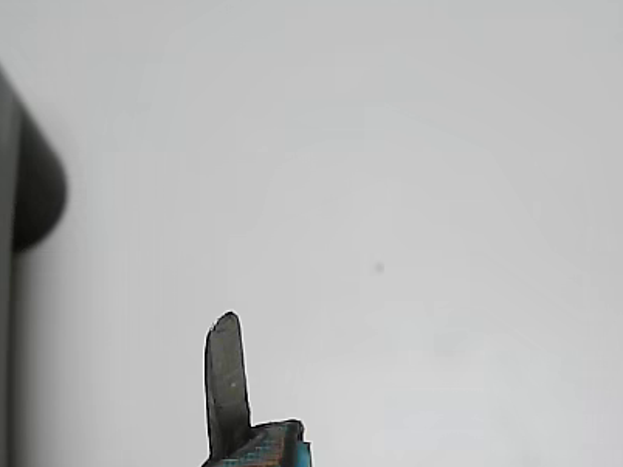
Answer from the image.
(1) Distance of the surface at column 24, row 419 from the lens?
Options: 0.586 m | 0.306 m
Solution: 0.306 m
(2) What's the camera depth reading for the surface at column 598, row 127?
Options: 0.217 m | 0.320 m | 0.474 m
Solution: 0.320 m
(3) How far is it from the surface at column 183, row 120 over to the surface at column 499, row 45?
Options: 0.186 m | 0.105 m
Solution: 0.105 m
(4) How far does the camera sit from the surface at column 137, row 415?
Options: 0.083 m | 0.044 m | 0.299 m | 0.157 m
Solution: 0.299 m
